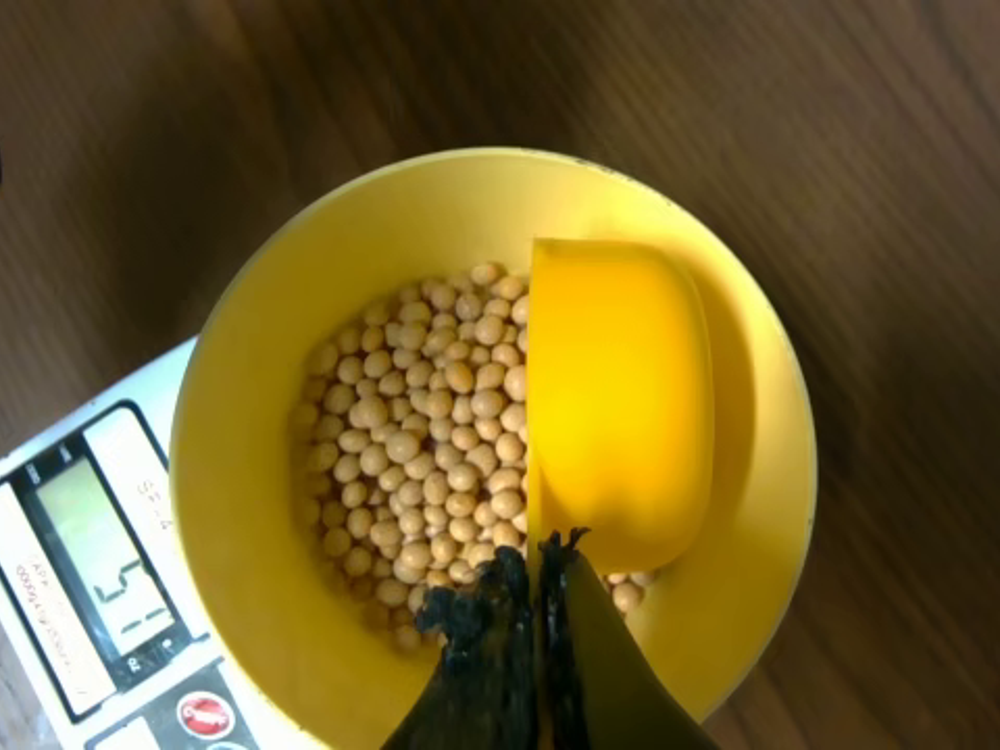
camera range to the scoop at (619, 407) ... 4.5 inches
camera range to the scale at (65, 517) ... 7.1 inches
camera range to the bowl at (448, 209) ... 5.7 inches
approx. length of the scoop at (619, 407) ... 2.4 inches
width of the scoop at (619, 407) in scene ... 1.3 inches
